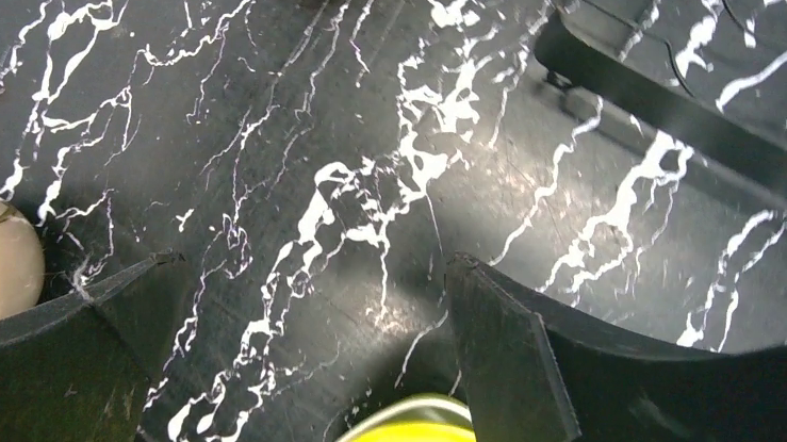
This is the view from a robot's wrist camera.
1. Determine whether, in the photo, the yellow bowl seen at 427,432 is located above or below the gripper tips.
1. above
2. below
2
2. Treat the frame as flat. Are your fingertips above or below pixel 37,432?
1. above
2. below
1
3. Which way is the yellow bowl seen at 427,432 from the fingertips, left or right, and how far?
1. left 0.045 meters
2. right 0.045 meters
2
